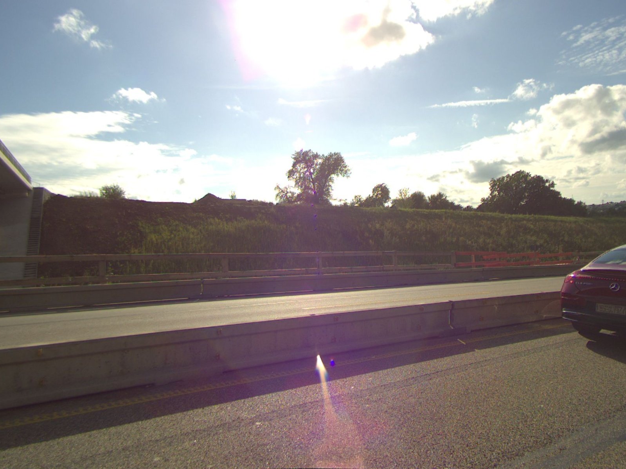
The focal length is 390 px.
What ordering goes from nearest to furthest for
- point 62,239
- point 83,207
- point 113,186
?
point 62,239, point 83,207, point 113,186

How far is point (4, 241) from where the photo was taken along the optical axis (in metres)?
34.5

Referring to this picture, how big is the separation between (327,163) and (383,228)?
22.8 meters

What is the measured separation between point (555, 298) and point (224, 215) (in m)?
46.6

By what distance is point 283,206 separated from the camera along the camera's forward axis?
5532 centimetres

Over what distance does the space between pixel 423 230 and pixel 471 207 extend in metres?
21.9

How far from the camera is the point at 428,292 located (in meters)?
10.8

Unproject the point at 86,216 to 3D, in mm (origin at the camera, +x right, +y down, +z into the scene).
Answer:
(-24178, -1885, 41352)

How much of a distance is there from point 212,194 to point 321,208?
635 inches

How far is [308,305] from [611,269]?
5.56 metres

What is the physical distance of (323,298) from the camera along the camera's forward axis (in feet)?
32.8

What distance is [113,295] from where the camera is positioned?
9.96 m

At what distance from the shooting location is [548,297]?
527 cm

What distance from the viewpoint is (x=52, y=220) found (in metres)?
38.9

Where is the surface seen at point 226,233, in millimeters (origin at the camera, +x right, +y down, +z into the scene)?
(-10204, -85, 45423)

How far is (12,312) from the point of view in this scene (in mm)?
8332

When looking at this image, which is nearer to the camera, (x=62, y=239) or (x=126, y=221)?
(x=62, y=239)

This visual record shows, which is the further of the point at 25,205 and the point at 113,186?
the point at 113,186

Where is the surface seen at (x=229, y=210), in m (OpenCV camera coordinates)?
(-10.96, -3.07, 50.77)

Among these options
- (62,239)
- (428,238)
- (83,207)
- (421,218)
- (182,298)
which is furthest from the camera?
(421,218)

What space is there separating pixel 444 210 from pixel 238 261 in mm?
46941

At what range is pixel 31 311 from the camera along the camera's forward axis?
840 centimetres

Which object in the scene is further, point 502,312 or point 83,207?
point 83,207
